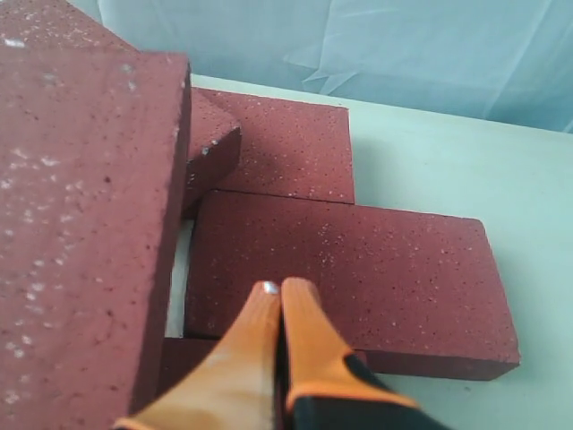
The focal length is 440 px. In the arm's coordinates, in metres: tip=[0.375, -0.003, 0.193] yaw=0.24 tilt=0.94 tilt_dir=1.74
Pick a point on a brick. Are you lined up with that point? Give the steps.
Brick: at (413, 293)
Going straight down, the gripper lands at: (247, 407)
Offset right in the image ≈ 0.119 m
Offset up in the image ≈ 0.081 m
Image right, in the arm's axes = (cos(yaw), sin(yaw)) = (cos(0.24), sin(0.24)) = (0.971, 0.238)
Image up, in the arm's axes = (-sin(yaw), cos(yaw)) = (-0.238, 0.971)
Move = offset right × image right + offset up × image up = 0.119 × (0.971, 0.238) + 0.081 × (-0.238, 0.971) = (0.096, 0.107) m
Goal = tip + move = (0.375, -0.003) + (0.096, 0.107) = (0.471, 0.104) m
Distance to move = √(0.096² + 0.107²) = 0.144 m
Lined up (within 0.02 m)? 0.144 ≥ 0.02, so no
